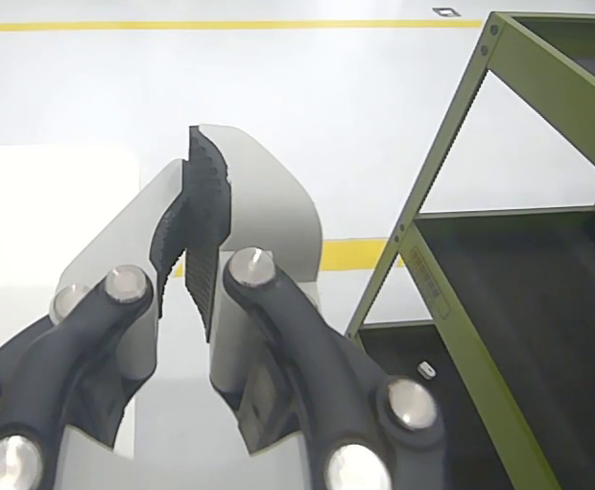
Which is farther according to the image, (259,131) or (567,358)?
(259,131)

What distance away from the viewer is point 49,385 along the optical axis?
0.065m

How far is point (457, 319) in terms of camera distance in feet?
2.146

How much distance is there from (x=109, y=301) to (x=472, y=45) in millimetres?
2639

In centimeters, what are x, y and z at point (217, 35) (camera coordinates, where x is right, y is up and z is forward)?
(-37.7, 97.5, 203.9)

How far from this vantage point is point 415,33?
236.6 centimetres

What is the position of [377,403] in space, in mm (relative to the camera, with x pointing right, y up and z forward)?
(11, -24, 79)

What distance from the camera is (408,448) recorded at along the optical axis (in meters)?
0.076

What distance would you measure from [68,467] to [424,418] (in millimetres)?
52

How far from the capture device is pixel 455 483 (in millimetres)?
860

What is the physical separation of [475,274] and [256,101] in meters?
1.235

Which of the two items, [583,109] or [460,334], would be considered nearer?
[583,109]

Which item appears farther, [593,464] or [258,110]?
[258,110]

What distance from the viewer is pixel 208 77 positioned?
1.805 metres

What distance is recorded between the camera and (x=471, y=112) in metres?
1.911

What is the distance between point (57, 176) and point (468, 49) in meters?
2.320

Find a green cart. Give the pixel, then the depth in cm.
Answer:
[556,343], 69.6 cm

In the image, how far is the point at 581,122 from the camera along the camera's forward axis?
1.460 feet
